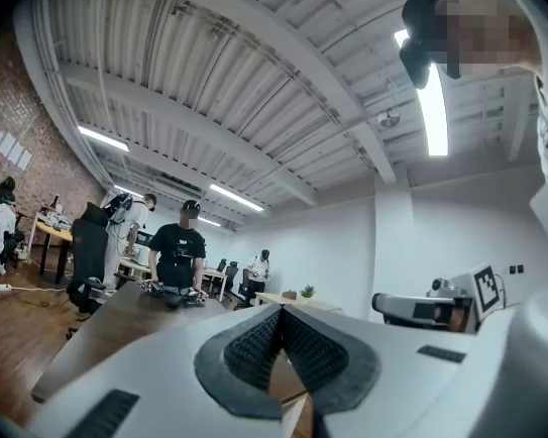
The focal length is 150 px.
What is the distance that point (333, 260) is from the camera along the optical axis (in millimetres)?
2484

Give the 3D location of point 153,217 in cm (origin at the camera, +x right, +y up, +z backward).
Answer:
(-427.8, 10.5, -467.3)

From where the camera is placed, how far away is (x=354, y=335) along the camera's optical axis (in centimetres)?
5.9

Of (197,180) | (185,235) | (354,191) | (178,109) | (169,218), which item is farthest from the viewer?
(169,218)

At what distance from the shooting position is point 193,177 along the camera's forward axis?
3.30 meters

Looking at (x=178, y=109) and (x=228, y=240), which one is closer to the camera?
(x=178, y=109)

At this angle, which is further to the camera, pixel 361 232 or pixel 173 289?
pixel 361 232

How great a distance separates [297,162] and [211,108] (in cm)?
159.7

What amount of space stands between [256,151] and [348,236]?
6.827ft

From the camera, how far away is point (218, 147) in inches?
82.60

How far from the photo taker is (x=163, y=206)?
4901 mm

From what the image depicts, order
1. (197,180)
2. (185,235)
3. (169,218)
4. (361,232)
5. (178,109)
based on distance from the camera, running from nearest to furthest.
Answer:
(185,235), (178,109), (361,232), (197,180), (169,218)

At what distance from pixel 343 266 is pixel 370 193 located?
134.1 cm

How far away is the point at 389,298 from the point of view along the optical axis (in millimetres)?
144

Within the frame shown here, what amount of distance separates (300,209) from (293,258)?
1.15m

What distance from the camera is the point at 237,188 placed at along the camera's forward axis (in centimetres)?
376.0

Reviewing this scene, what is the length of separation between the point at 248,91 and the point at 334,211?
2374mm

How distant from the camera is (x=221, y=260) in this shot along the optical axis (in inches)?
200.66

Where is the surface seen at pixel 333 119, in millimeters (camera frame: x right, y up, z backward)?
(716, 1230, -1628)

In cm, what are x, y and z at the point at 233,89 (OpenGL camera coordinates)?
(-49.5, 158.2, -153.3)

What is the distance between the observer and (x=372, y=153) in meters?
1.56

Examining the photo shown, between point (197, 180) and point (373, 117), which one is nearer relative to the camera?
point (373, 117)

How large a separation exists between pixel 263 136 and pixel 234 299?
411.3cm
